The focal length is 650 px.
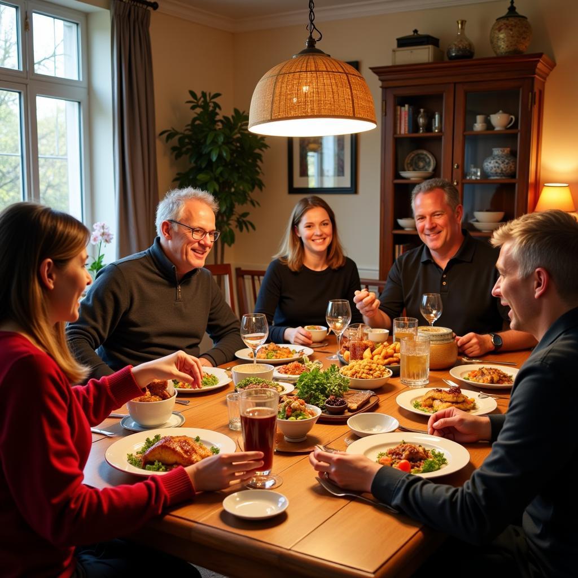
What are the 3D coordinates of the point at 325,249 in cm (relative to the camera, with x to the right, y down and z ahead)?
(19, -20, 332)

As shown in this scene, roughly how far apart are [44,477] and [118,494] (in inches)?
5.9

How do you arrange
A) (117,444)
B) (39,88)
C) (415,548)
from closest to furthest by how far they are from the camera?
(415,548) → (117,444) → (39,88)

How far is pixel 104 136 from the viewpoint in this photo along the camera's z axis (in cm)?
448

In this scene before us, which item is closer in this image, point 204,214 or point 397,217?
point 204,214

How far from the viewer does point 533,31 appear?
4.33 m

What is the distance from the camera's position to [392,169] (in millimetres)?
4520

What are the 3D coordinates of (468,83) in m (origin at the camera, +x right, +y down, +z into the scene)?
(1.16, -1.32, 4.20)

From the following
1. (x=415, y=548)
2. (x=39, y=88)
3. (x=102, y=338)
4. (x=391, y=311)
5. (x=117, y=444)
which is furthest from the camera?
(x=39, y=88)

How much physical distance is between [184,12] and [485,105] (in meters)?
2.36

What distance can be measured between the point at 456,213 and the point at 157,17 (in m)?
2.91

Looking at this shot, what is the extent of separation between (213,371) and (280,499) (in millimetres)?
970

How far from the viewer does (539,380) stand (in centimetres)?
121

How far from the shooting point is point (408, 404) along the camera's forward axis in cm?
186

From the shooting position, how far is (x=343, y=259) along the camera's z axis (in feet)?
11.0

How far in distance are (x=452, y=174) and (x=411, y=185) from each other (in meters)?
0.35

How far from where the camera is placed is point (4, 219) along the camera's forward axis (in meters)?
1.26

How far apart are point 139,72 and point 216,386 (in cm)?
308

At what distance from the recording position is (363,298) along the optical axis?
2.63m

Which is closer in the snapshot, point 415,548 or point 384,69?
point 415,548

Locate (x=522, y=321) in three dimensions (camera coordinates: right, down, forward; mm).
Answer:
(509, 71, 1416)

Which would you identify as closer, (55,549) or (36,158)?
(55,549)

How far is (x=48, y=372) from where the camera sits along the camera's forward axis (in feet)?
3.93
